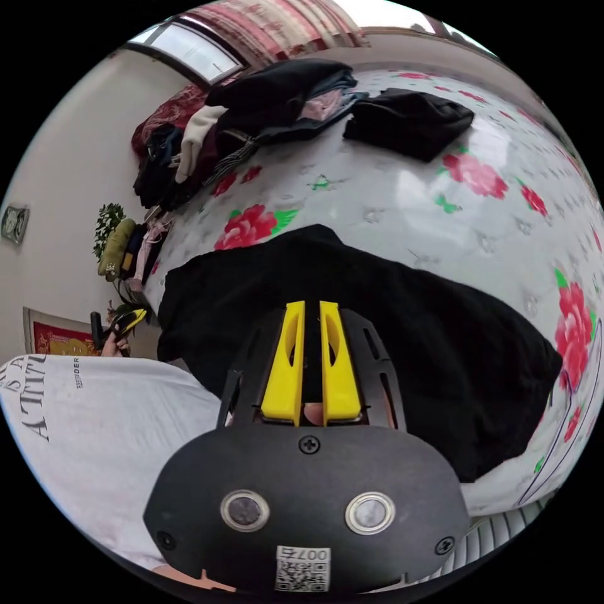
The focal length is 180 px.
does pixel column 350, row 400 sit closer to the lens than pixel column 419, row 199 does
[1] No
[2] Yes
[2]
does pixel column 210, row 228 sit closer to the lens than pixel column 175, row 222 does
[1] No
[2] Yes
[2]
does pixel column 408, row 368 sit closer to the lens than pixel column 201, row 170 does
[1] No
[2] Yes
[2]
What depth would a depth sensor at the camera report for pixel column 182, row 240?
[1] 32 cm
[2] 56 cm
[2]
